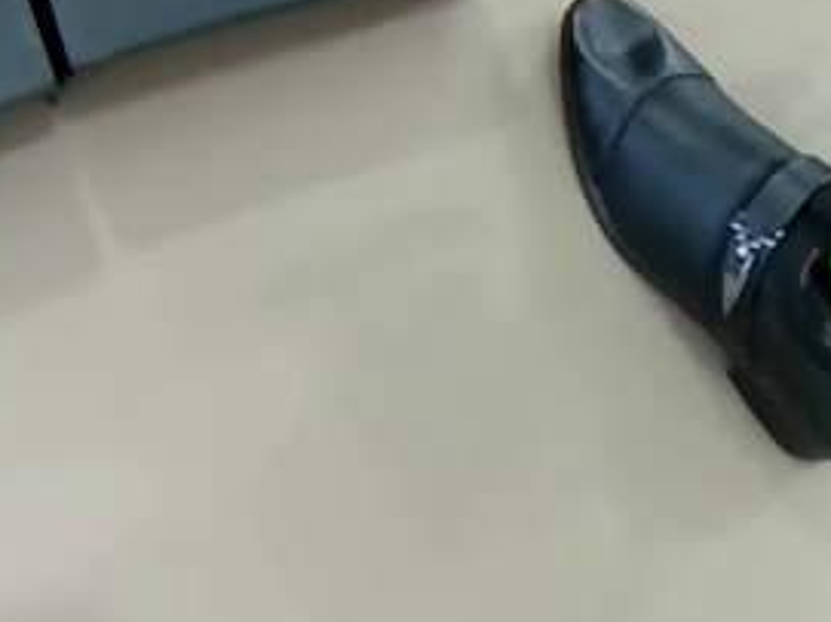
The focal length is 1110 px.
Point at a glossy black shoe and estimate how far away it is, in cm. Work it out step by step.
Pixel: (734, 225)
Edges: (657, 290), (812, 159)
Size in the image = sqrt((812 - 657)**2 + (290 - 159)**2) = 203 px
Real size ~ 10.0 cm
Distance = focal length * real size / size in the image = 1110 * 10.0 / 203 = 54.7 cm
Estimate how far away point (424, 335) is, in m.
0.514
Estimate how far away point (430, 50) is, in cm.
54.3
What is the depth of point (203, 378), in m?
0.473
